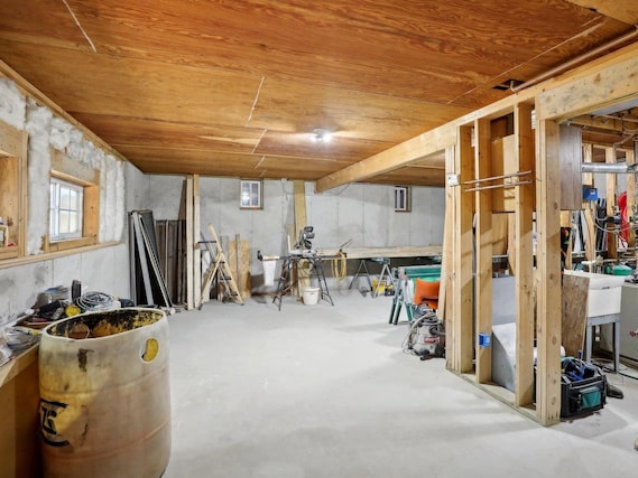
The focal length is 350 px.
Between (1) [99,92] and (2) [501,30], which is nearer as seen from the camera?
(2) [501,30]

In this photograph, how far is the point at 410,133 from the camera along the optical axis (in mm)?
3558

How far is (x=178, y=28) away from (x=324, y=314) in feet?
14.0

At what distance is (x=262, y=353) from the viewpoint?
3615 mm

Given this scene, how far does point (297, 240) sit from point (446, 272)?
385 cm

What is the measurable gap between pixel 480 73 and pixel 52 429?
2933mm

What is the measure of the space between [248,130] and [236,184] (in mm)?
3336

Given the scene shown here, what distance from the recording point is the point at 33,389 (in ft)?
5.81

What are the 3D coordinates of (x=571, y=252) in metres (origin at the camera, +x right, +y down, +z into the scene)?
(3.03, 0.16, 4.13)

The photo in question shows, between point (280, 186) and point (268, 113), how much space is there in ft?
13.1

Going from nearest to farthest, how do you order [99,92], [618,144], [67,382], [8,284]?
[67,382] → [8,284] → [99,92] → [618,144]

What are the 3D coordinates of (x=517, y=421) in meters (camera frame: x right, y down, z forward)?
(1.30, 1.19, 2.26)

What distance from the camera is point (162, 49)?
74.8 inches

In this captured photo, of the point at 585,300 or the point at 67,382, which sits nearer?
the point at 67,382

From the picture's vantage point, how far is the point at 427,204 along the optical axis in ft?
26.3

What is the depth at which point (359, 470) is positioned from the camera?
1.83 meters

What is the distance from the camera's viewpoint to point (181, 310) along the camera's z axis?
556 cm

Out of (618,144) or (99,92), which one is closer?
(99,92)

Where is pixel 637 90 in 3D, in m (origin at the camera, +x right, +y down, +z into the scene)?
(1.61, -0.75, 1.73)

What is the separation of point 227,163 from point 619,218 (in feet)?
16.8

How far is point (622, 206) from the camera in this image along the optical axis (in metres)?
4.90

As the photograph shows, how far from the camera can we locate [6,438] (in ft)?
5.08

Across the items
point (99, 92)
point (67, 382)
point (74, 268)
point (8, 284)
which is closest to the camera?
point (67, 382)
